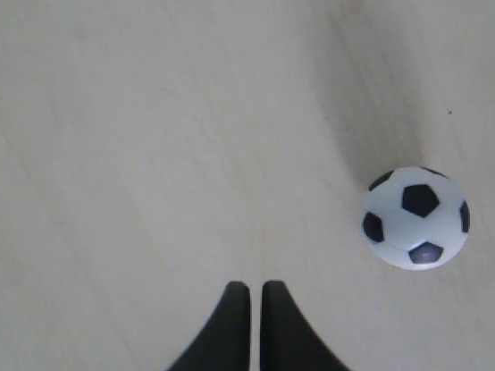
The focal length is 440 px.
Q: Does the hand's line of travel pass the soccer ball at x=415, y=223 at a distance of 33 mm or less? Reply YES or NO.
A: NO
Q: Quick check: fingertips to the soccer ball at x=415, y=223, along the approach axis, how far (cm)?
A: approx. 2.1 cm
